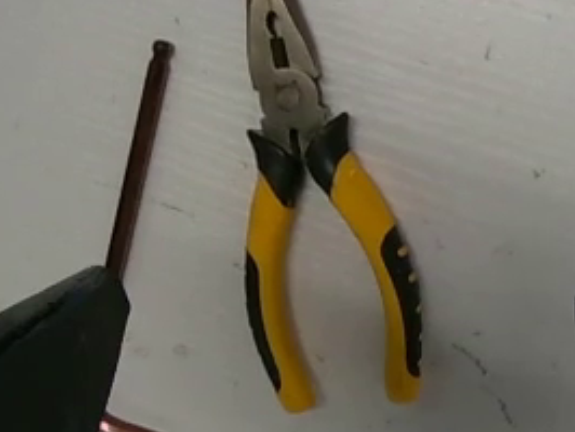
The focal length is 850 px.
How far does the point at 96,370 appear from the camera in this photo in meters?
0.143

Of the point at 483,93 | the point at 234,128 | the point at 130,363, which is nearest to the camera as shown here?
the point at 483,93

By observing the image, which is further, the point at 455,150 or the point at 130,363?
the point at 130,363

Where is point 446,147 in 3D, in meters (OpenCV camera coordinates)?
(0.052, -0.022, 0.270)

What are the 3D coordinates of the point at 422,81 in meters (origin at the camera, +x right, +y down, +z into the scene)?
(0.043, -0.043, 0.267)

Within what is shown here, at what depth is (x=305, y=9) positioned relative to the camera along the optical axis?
0.891 feet

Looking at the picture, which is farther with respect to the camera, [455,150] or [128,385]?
[128,385]

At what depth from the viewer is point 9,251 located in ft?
1.041

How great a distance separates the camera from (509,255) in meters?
0.273

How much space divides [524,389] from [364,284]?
2.57 inches

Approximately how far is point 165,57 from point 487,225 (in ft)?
0.393

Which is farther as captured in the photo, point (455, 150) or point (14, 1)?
point (14, 1)

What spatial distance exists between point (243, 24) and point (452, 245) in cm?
10.0

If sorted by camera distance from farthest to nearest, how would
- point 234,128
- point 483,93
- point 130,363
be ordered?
point 130,363 > point 234,128 > point 483,93

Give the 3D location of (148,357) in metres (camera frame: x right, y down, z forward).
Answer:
(-0.049, 0.051, 0.314)

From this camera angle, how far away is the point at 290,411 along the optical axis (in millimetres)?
292

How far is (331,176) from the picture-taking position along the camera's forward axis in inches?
10.65

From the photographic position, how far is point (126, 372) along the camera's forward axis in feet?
1.041

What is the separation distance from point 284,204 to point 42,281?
0.100m

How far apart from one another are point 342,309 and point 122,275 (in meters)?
0.080

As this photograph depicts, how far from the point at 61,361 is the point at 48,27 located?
0.636 ft

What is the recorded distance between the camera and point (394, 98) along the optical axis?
271mm

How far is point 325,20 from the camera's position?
10.66 inches
